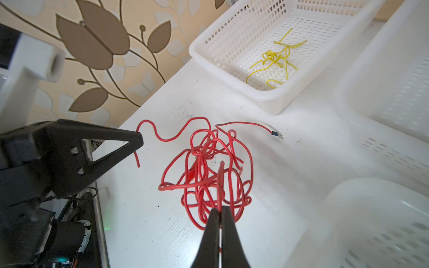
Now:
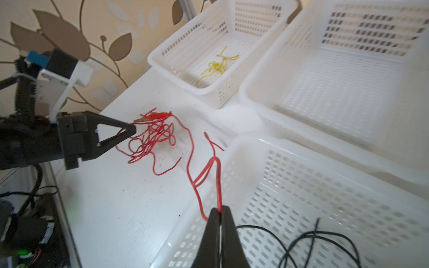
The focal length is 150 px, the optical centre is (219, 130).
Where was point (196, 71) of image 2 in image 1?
[243, 63]
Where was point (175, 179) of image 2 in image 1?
hidden
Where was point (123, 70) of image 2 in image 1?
[160, 63]
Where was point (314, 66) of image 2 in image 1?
out of view
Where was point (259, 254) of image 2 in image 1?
out of view
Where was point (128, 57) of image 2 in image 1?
[166, 48]
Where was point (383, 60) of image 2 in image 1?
out of view
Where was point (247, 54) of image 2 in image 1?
[339, 37]
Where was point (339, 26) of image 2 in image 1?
out of view
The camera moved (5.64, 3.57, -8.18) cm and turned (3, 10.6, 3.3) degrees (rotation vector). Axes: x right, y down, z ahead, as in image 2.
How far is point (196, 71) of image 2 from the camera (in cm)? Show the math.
In image 1: (243, 63)
Lens distortion: small, but non-square pixels can throw off triangulation
Estimated depth ≈ 49.7 cm
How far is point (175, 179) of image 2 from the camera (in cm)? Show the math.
In image 1: hidden, so can't triangulate
Estimated depth ≈ 32.9 cm
